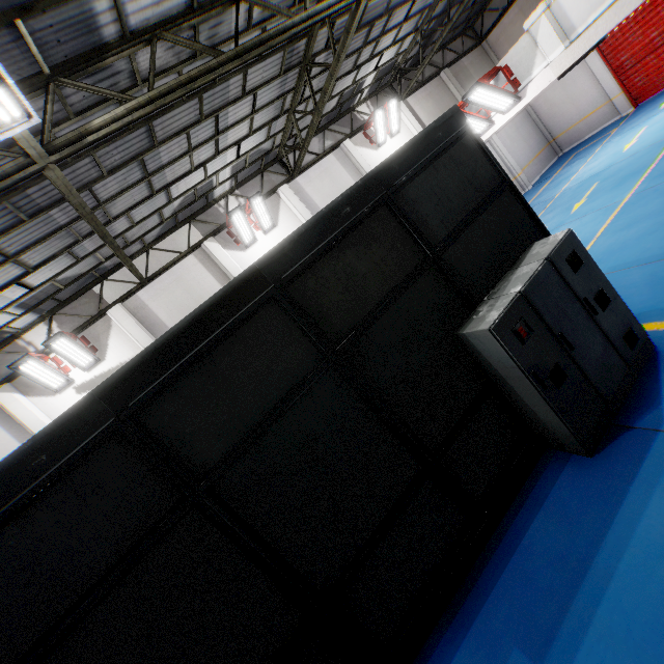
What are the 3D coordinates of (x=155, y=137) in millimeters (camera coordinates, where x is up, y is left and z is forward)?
(4697, 4271, 8016)

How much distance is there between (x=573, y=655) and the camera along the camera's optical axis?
2.92 metres

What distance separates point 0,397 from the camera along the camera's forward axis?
10.3m

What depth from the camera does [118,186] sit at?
28.3 feet

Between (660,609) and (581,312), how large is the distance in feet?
10.1

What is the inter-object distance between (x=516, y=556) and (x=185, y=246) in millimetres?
13301

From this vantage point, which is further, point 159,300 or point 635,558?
point 159,300

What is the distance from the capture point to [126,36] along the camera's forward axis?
559 cm

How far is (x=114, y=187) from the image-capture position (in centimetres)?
854

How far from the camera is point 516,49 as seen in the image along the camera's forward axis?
902 centimetres

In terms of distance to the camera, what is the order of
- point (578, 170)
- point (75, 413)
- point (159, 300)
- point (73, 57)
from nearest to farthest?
point (75, 413)
point (73, 57)
point (159, 300)
point (578, 170)

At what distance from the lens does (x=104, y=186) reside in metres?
8.23

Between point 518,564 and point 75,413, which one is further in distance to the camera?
point 518,564

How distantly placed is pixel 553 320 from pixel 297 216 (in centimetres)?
1208

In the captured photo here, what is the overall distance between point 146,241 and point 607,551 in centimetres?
1412

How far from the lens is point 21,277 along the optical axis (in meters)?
8.70

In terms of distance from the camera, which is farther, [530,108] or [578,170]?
[530,108]

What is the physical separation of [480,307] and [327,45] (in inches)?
406

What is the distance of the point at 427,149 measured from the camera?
4.68 metres

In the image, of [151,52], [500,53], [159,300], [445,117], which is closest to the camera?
[445,117]

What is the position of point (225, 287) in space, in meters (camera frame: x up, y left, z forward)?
(0.48, 1.15, 3.58)

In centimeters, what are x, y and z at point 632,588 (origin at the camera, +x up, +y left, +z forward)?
(-231, -270, 299)

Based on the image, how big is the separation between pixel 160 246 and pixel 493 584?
13.6m
